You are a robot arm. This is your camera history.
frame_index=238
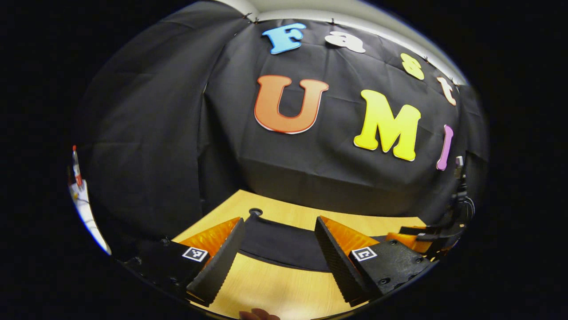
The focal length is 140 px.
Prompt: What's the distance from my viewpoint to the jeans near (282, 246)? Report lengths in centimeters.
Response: 31.3 centimeters.

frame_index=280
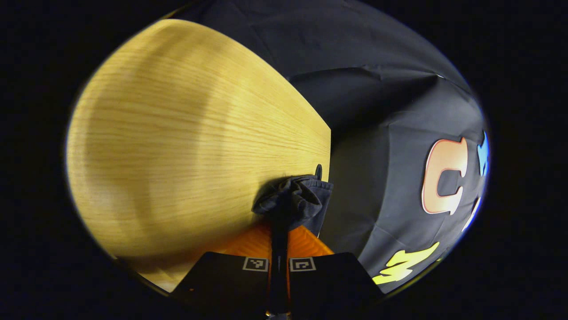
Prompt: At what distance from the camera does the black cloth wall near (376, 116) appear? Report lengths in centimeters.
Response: 32.1 centimeters.

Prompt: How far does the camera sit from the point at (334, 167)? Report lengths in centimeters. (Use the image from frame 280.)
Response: 40.0 centimeters.

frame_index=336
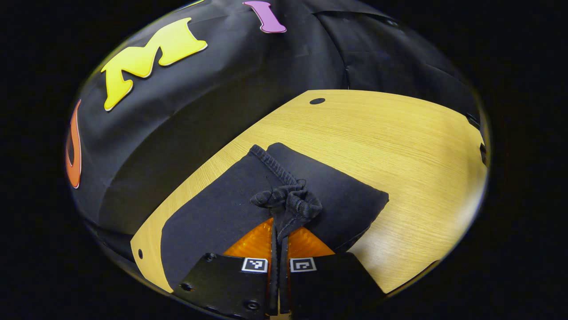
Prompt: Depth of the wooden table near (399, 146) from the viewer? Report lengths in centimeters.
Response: 18.5 centimeters.

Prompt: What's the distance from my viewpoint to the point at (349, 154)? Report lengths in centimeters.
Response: 21.8 centimeters.

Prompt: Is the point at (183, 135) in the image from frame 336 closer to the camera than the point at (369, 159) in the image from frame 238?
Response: Yes.

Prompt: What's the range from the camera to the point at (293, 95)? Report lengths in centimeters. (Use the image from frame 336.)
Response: 53.9 centimeters.

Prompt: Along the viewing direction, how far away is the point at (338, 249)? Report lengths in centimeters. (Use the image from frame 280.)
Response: 38.2 centimeters.

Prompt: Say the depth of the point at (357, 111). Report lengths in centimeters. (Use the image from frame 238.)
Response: 46.4 centimeters.

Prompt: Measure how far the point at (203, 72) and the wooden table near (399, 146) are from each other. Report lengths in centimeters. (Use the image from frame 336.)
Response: 50.4 centimeters.

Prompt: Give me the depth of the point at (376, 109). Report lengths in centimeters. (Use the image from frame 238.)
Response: 44.6 centimeters.

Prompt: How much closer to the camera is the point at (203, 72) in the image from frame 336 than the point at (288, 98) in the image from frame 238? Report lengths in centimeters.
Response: 22.2 centimeters.

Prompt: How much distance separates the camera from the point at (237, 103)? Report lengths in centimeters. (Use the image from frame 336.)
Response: 39.4 centimeters.

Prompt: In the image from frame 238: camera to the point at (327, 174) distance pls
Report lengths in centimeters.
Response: 53.2 centimeters.

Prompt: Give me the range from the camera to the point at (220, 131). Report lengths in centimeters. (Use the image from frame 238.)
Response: 55.6 centimeters.

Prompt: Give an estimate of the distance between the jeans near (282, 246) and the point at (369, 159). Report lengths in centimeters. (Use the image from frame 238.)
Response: 47.1 centimeters.

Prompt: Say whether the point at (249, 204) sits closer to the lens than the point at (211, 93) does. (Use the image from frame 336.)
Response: Yes.

